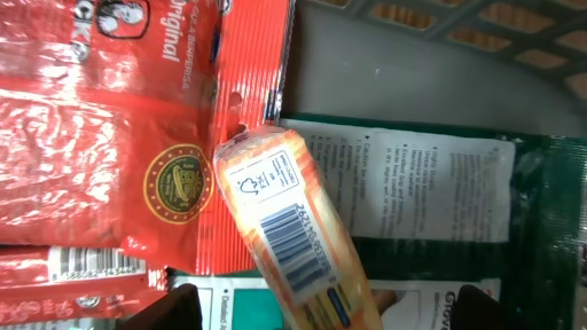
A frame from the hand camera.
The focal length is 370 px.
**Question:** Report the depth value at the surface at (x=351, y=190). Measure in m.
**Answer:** About 0.17 metres from the camera.

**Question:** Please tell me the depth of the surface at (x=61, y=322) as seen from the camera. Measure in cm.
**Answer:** About 15 centimetres from the camera.

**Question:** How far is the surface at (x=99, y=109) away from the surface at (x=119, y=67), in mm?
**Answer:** They're about 15 millimetres apart.

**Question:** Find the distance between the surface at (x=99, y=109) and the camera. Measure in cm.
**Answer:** Looks like 13 centimetres.

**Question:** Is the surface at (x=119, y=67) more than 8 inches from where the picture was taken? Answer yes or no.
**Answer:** No

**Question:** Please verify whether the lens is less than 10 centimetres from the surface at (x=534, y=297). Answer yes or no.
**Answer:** No

